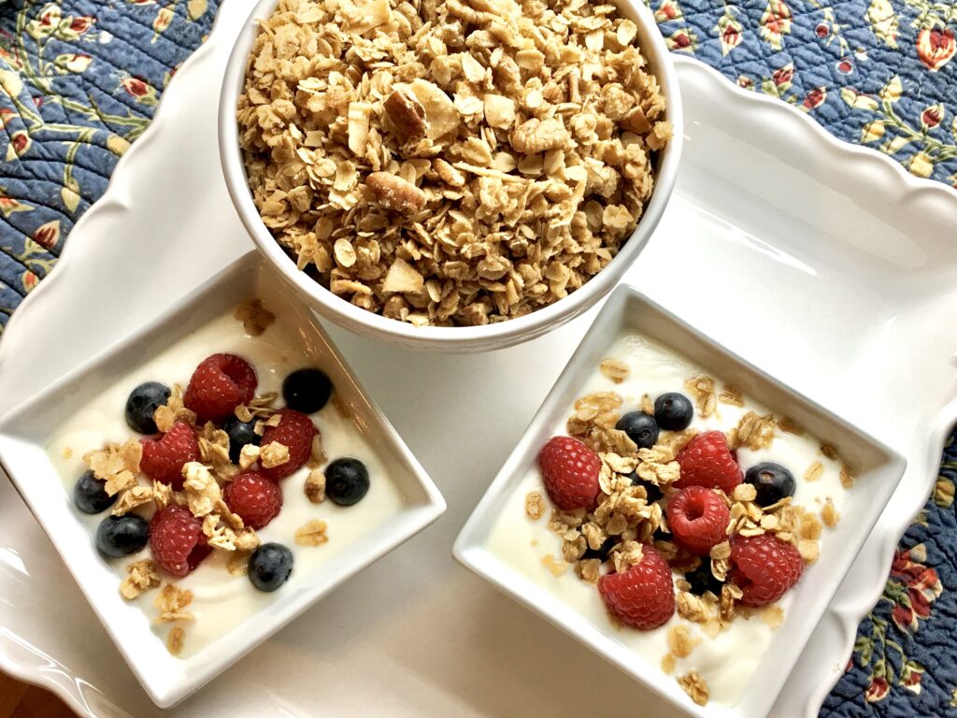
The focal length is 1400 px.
the red raspberry seen at (641, 592) width (real): 2.2 cm
the chopped nut piece seen at (396, 193) length: 1.7 cm
range to the chopped nut piece seen at (396, 193): 37.2 cm
